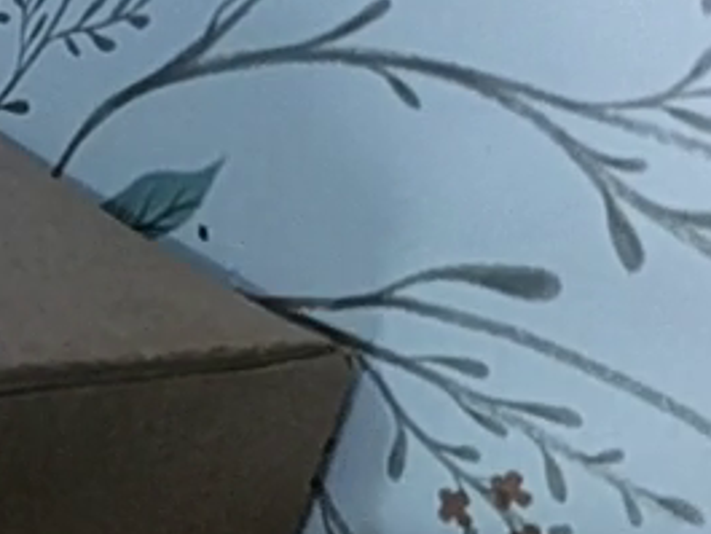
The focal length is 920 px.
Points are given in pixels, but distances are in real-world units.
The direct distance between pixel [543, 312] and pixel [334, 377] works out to 2.2 cm.
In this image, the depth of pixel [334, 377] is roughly 9.0 cm.
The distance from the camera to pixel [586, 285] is 8.0 cm.
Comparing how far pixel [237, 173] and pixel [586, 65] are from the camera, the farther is pixel [237, 173].
